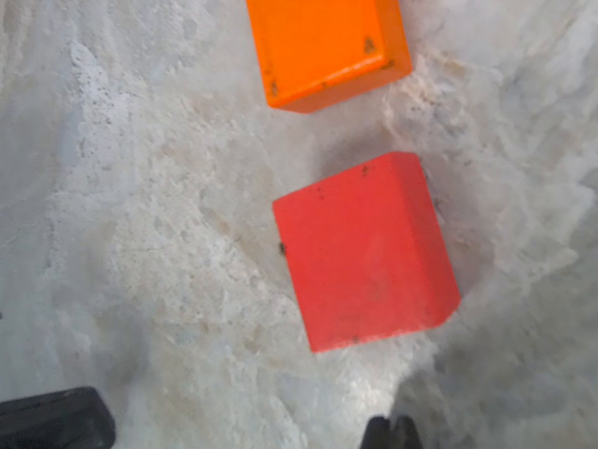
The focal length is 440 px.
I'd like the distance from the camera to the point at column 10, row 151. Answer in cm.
roughly 18.0 cm
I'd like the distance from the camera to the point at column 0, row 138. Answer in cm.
roughly 18.3 cm
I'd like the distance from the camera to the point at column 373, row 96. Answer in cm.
roughly 9.5 cm
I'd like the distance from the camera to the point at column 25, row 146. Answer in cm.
roughly 17.4 cm
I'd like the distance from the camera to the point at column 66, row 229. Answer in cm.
roughly 16.4 cm
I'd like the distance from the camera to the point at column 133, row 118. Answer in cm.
roughly 14.1 cm
